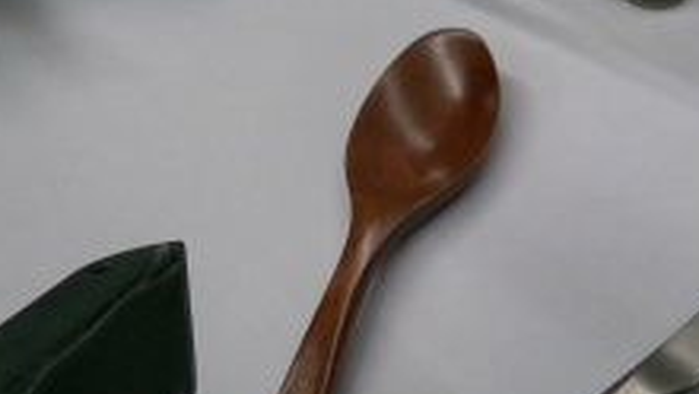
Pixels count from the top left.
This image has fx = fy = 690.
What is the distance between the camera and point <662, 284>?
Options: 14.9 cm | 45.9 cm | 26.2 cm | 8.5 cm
14.9 cm
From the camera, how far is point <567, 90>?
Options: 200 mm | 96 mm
200 mm
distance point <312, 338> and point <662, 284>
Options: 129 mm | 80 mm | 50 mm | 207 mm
80 mm
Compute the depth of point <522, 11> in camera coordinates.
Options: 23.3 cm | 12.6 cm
23.3 cm
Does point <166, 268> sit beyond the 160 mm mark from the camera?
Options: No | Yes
No
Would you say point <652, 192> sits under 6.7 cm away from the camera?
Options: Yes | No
No
